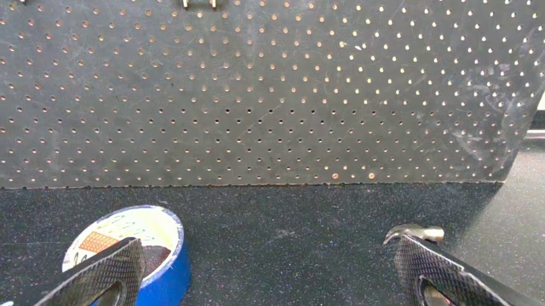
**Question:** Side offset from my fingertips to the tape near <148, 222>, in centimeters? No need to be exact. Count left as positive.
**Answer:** +12

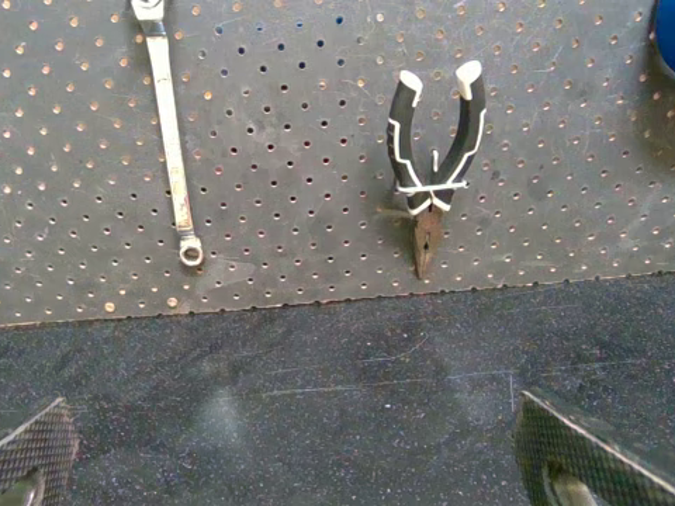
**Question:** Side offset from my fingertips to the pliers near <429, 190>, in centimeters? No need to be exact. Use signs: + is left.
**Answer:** -8

